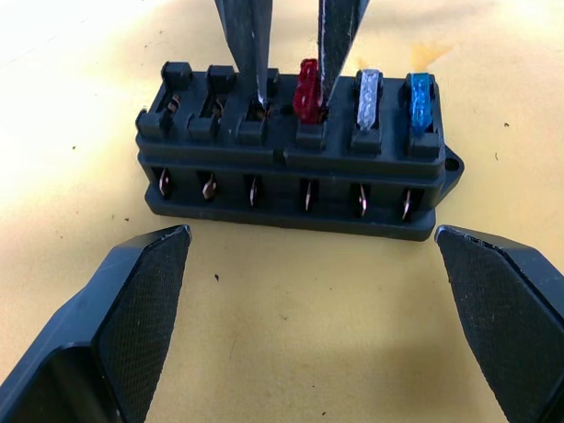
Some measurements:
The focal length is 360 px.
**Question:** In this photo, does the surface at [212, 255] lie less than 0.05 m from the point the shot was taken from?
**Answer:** no

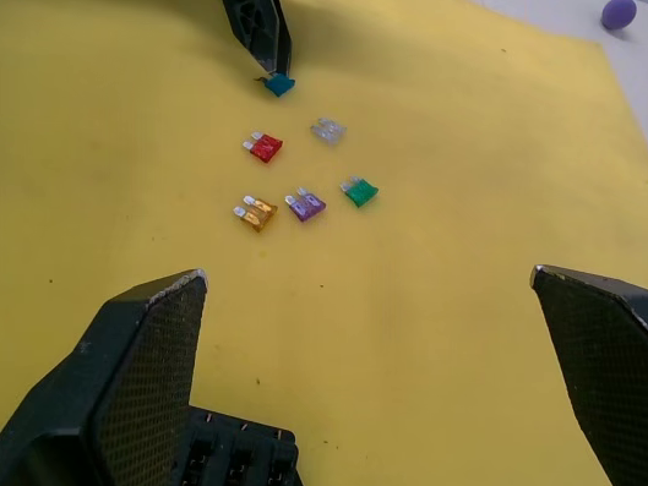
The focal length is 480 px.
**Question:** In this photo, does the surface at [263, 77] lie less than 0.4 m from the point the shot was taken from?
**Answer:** yes

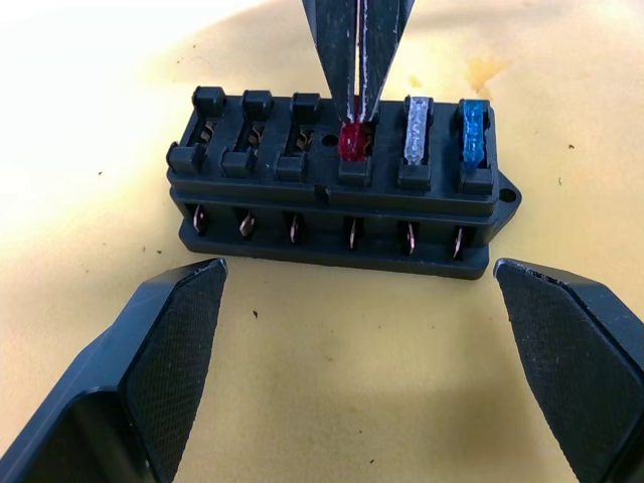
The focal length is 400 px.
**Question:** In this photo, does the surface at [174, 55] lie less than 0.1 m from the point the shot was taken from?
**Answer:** no

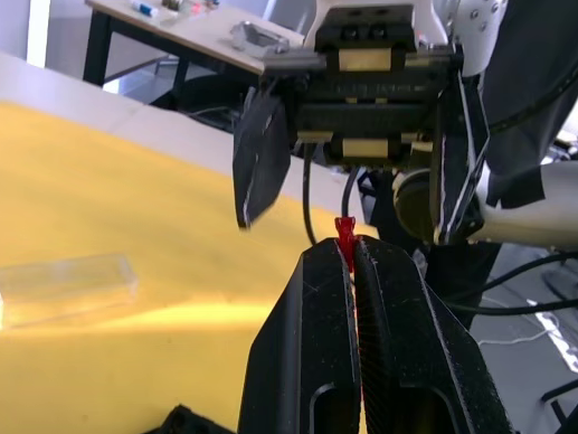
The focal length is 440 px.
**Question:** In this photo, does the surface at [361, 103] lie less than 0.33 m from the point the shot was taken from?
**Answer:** yes

